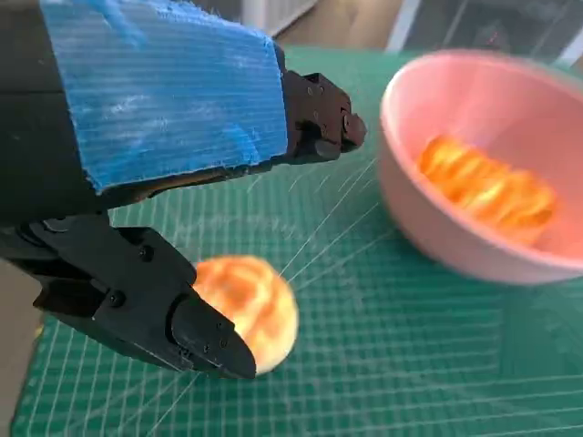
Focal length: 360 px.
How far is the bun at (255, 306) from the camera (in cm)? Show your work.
Real span ≈ 7.3 cm
Edge pixels: (219, 256), (289, 352)
Span in pixels = sqrt((289 - 219)^2 + (352 - 256)^2) = 119 px
Depth = focal length * real span / span in pixels = 360 * 7.3 / 119 = 22.1 cm
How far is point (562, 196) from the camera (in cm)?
29.7
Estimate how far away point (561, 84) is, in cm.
29.6
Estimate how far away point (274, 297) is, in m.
0.215
